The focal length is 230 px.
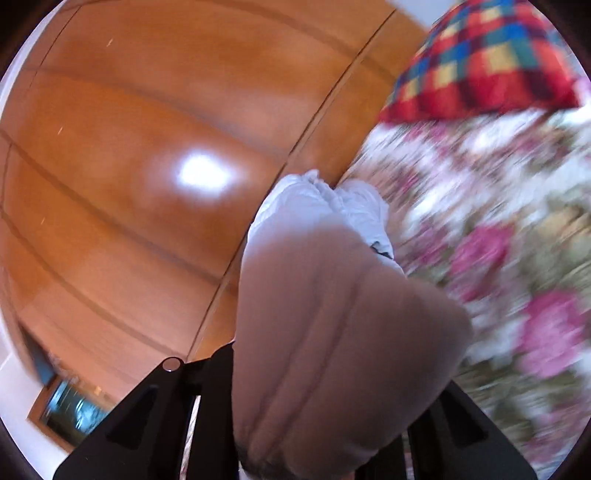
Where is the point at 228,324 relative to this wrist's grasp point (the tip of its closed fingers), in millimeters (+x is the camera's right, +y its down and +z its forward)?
(-213, 217, 558)

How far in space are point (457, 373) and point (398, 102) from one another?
0.448 metres

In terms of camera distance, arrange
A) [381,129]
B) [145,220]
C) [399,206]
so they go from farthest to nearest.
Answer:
1. [145,220]
2. [381,129]
3. [399,206]

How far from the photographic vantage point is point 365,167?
449 mm

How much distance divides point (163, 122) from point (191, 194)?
0.782 ft

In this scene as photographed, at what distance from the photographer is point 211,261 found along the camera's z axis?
24.70 inches

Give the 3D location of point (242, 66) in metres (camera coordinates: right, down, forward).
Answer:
(-0.144, -0.510, 0.481)

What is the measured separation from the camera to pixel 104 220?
545 mm

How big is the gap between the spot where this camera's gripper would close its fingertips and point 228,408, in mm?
83

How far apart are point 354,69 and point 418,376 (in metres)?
0.740

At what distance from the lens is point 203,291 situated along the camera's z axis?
0.650 m

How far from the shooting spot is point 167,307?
25.57 inches

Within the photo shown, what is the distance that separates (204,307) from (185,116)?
1.895 feet

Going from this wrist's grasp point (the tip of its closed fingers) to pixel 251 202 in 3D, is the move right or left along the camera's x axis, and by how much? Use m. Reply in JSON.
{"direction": "left", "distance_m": 0.114}

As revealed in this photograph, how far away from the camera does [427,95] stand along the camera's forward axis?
250 millimetres

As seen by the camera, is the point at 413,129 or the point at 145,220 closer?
the point at 413,129

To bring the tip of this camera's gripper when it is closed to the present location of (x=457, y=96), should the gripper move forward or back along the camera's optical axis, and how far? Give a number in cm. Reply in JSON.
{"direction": "forward", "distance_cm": 5.9}

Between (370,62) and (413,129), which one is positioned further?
(370,62)

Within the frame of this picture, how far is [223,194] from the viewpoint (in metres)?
0.580

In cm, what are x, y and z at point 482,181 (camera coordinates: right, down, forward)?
(17.9, -6.2, 15.3)

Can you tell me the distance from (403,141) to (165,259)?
67.9cm

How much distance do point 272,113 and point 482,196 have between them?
1.792ft

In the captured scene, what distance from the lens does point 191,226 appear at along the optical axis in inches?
23.34

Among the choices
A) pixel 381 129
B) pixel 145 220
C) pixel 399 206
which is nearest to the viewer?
pixel 399 206

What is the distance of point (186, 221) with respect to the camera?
0.588 meters

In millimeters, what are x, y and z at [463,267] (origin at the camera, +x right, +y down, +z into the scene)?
(140, 17, 148)

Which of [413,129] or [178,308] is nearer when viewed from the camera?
[413,129]
